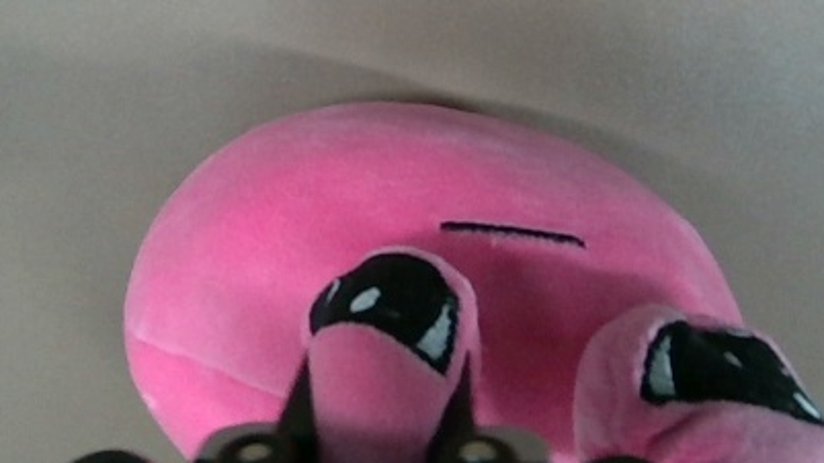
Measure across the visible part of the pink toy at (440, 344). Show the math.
Physical size ≈ 16.9 cm
Opposite edges: (133, 371), (740, 318)
Size in the image = √((740 - 133)² + (371 - 318)²) = 609 px
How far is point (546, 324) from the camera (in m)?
0.187
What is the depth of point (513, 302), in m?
0.188
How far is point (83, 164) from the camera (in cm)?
29.4
